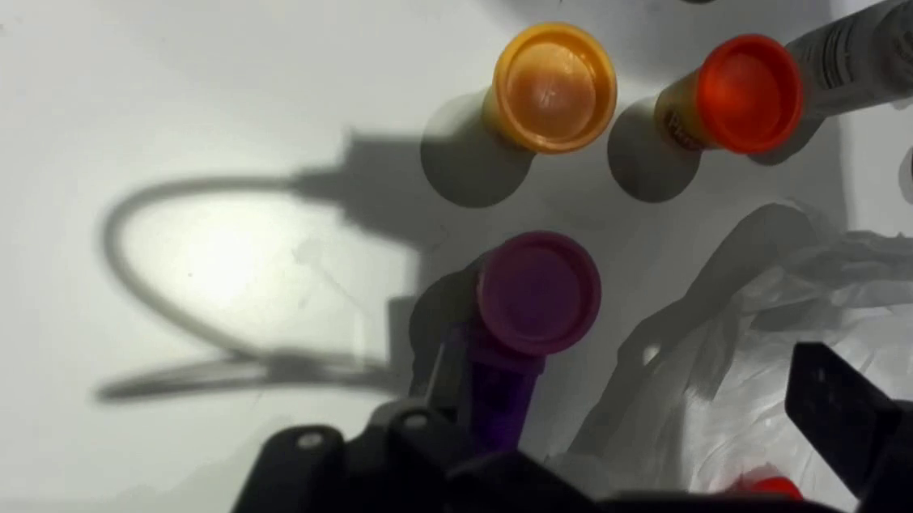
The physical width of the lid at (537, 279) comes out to 50 mm.
